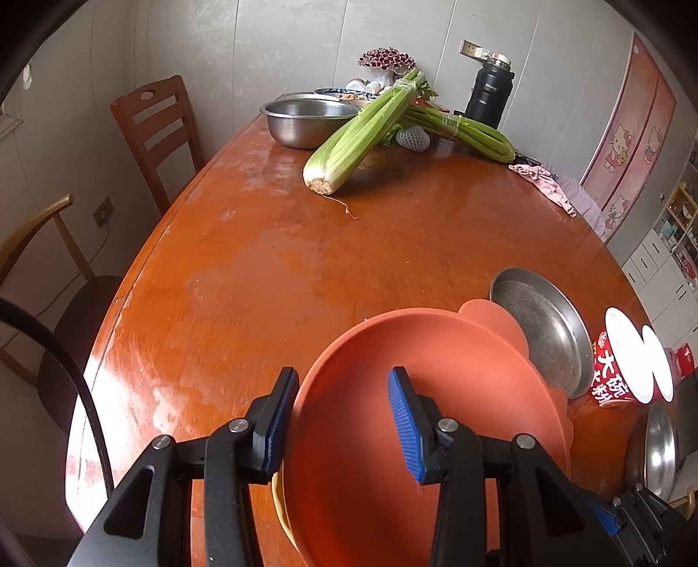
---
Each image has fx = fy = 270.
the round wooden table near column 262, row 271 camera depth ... 20.7 cm
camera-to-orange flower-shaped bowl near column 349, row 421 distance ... 11.2 cm
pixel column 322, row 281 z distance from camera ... 20.8 cm
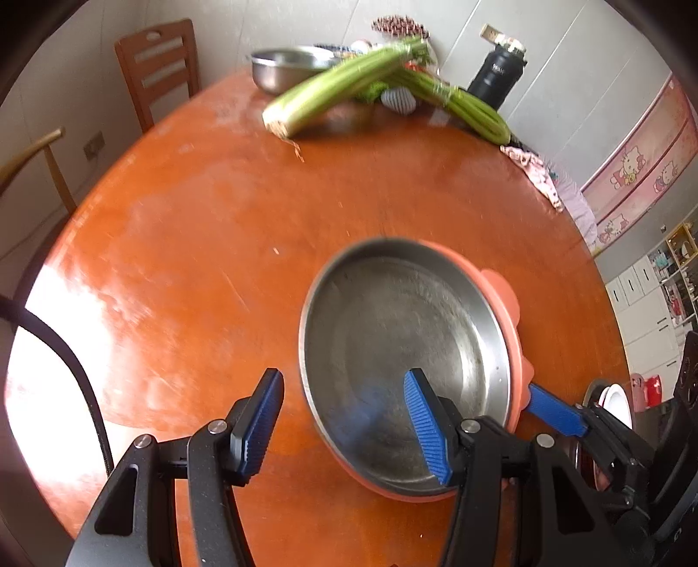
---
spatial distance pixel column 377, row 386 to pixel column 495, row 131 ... 62.5 cm
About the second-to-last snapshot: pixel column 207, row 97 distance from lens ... 71.7 cm
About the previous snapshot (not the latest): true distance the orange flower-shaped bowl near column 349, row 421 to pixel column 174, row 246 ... 22.1 cm
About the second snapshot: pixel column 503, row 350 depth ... 14.2 cm
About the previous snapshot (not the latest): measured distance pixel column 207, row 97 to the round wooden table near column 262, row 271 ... 107.0 cm
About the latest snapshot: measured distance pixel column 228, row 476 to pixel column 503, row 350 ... 15.6 cm
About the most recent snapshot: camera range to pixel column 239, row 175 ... 20.9 cm
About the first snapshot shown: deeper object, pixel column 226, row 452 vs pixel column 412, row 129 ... pixel column 412, row 129
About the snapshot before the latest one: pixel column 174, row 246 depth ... 21.3 cm
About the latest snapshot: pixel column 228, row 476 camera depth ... 6.3 cm
